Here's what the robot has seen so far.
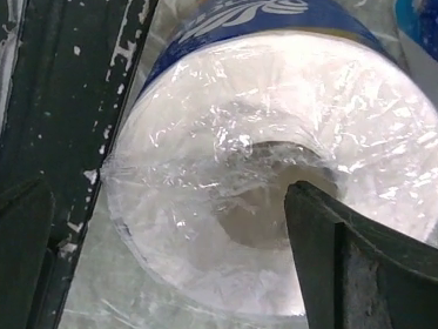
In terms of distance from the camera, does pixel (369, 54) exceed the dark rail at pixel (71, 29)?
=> no
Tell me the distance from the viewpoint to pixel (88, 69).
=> Around 23.7 centimeters.
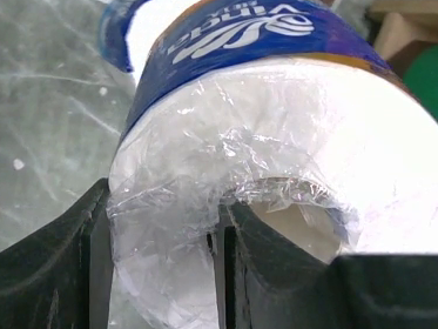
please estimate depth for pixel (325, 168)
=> I'd estimate 12.3 centimeters.
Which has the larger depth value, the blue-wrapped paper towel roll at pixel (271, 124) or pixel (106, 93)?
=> Pixel (106, 93), I'd say.
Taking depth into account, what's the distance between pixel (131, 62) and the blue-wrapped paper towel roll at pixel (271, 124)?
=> They're about 23.5 centimeters apart.
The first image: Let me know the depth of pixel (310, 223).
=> 12.5 centimeters from the camera.
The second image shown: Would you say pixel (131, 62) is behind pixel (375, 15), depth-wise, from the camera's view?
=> no
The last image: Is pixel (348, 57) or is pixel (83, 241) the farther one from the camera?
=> Pixel (348, 57) is further.
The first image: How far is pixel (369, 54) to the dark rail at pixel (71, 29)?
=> Best guess: 15.9 centimeters.
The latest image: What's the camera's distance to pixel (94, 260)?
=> Estimated at 9.8 centimeters.
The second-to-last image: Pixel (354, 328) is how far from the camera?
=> It's about 9.7 centimeters away.
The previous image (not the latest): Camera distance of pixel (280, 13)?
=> 14.1 centimeters from the camera.
